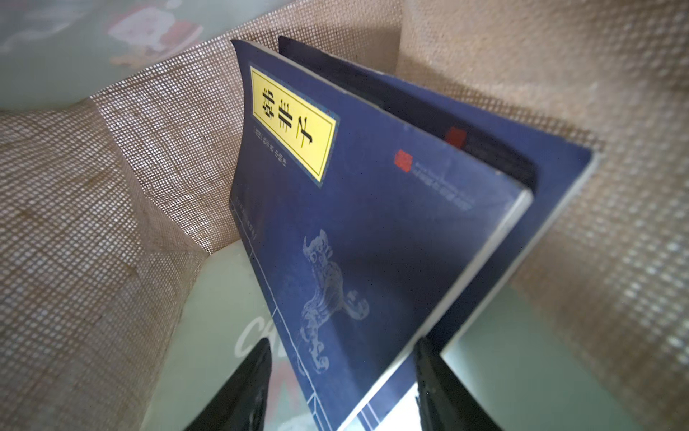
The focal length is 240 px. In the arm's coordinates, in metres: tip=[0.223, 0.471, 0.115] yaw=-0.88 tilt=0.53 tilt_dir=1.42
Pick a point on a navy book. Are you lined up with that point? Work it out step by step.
Navy book: at (374, 216)
Where the gripper would land: (355, 331)
Offset right in the image ≈ 0.008 m
Offset up in the image ≈ 0.049 m
Image right, in the arm's axes = (cos(yaw), sin(yaw)) = (cos(-0.88), sin(-0.88)) = (0.637, -0.771)
Image up, in the arm's axes = (-sin(yaw), cos(yaw)) = (0.771, 0.637)
Move = offset right × image right + offset up × image up = 0.008 × (0.637, -0.771) + 0.049 × (0.771, 0.637) = (0.043, 0.025) m
New position = tip + move = (0.223, 0.471) + (0.043, 0.025) = (0.266, 0.496) m
Distance to move = √(0.043² + 0.025²) = 0.050 m
Lined up (within 0.02 m)? 0.050 ≥ 0.02, so no
